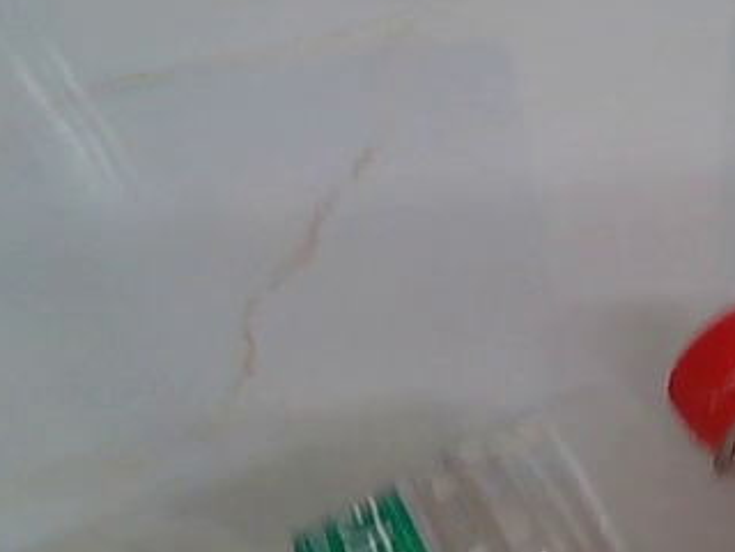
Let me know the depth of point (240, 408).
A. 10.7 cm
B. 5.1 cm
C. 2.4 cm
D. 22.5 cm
D. 22.5 cm

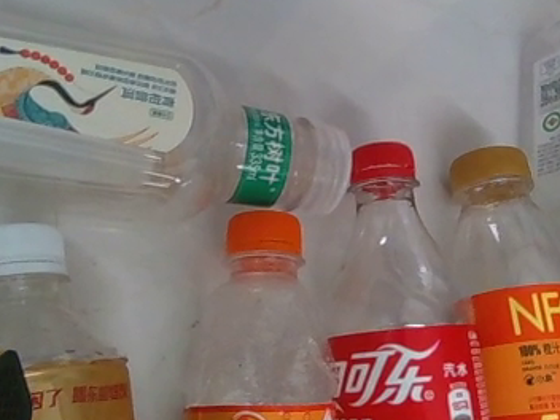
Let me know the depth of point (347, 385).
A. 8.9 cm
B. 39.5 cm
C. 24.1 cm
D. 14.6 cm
C. 24.1 cm

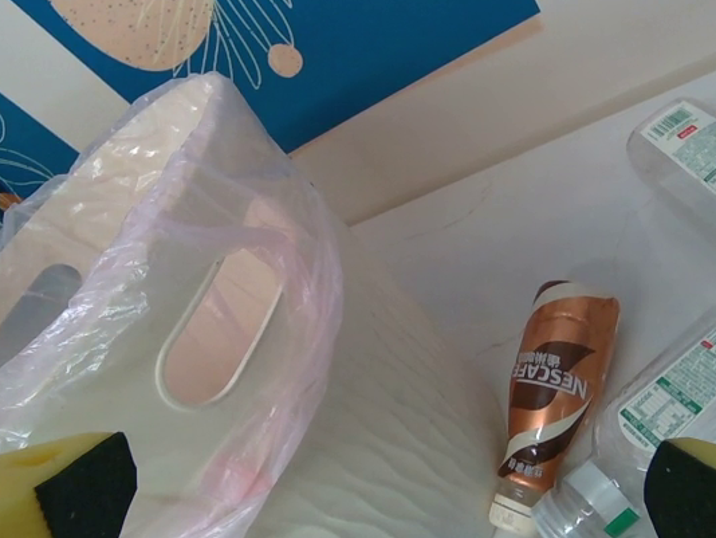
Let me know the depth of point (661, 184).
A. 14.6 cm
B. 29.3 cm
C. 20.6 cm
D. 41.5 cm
D. 41.5 cm

